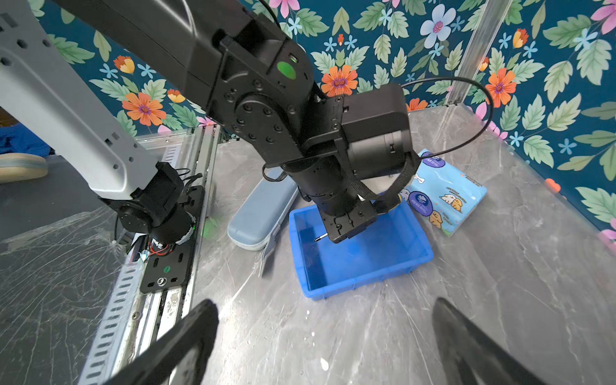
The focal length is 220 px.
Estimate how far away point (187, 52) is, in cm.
12.9
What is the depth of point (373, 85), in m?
0.638
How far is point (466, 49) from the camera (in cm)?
60.7
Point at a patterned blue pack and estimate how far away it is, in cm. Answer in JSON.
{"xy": [443, 194], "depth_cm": 37.9}
